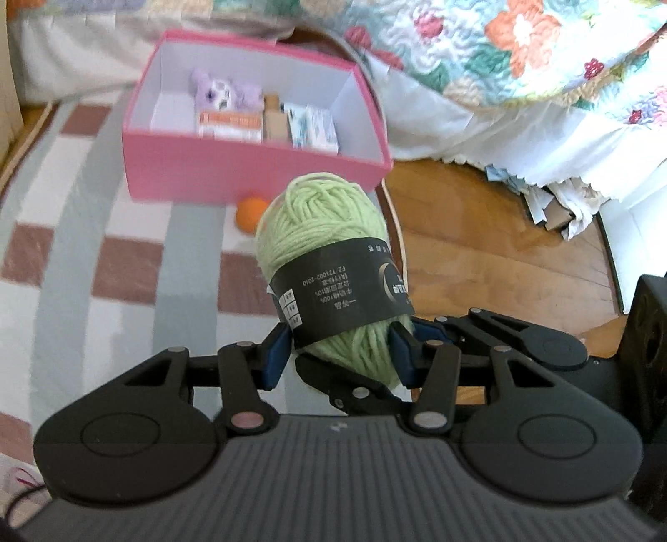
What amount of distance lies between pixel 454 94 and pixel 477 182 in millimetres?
302

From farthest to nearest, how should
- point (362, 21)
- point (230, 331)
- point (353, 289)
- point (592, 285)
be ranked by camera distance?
point (592, 285) > point (362, 21) > point (230, 331) > point (353, 289)

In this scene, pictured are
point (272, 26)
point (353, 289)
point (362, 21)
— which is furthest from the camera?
point (272, 26)

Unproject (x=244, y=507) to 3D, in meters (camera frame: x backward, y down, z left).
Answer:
(-0.038, 0.041, 0.015)

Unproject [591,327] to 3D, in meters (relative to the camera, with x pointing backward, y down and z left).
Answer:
(-0.746, 0.219, -0.839)

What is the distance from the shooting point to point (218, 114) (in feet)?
1.076

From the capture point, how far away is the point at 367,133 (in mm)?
373

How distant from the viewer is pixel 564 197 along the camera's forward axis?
0.683 meters

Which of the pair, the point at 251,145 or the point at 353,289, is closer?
the point at 353,289

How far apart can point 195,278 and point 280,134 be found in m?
0.213

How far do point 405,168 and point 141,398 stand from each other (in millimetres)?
544

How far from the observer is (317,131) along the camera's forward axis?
399 mm

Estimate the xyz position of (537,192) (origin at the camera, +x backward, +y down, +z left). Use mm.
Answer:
(-724, -189, -562)

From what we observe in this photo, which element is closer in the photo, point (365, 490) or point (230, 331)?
point (365, 490)

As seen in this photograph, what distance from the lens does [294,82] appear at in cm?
40.1

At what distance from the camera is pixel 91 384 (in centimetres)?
19.7

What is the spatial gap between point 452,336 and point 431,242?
12.43 inches

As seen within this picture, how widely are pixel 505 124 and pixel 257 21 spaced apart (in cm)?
47.8

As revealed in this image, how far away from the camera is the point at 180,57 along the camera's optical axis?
0.310 metres

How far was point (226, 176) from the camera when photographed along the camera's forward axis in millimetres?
289

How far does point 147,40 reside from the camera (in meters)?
0.304

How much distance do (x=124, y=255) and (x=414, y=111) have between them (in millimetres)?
443

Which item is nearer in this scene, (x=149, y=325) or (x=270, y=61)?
(x=149, y=325)
